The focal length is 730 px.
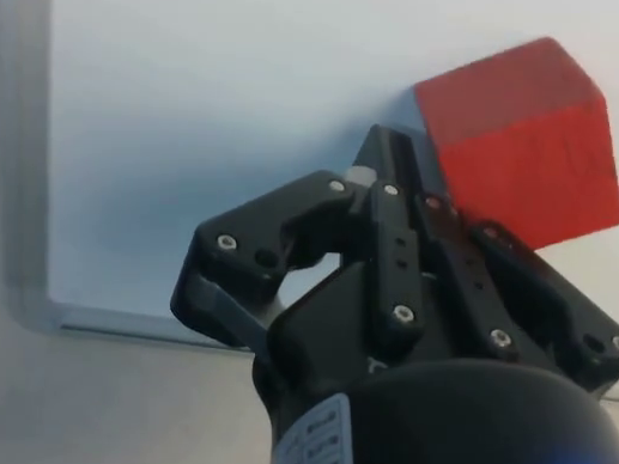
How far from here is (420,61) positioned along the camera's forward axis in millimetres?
269

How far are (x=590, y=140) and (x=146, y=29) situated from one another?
152 millimetres

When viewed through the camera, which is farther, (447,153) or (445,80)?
(445,80)

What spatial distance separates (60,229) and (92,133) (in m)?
0.047

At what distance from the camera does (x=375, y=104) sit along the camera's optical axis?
277 millimetres

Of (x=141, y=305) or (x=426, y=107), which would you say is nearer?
(x=426, y=107)

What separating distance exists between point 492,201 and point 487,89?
43 mm

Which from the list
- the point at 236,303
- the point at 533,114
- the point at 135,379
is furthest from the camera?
the point at 135,379

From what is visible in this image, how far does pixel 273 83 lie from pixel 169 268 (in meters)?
0.095

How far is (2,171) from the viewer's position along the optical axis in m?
0.289

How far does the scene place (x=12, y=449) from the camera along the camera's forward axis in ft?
1.230

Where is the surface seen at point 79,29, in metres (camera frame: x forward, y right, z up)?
(0.259, -0.080, 0.071)

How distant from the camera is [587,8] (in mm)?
261

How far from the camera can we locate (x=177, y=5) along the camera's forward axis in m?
0.255

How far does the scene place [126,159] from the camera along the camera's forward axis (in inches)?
11.23

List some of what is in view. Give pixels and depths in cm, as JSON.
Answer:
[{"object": "cube", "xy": [521, 133], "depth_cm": 21.1}]

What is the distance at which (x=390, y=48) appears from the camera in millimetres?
266

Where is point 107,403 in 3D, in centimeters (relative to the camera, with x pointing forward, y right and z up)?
(36.0, -10.1, -8.6)
